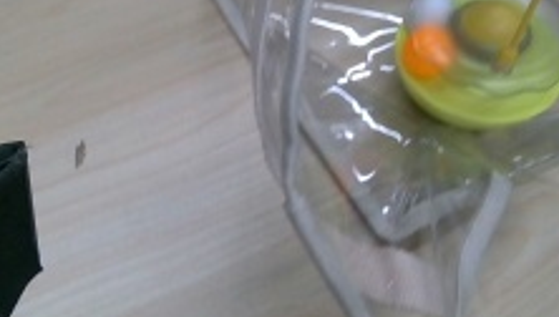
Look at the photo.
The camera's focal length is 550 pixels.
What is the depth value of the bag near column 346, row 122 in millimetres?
307
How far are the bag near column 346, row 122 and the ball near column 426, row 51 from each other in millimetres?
59
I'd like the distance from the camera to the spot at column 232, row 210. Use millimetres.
284
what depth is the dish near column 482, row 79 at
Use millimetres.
265
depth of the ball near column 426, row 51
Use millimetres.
274
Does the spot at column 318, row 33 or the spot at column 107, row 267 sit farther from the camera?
spot at column 318, row 33
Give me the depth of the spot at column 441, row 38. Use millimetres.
273
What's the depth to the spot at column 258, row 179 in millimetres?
293
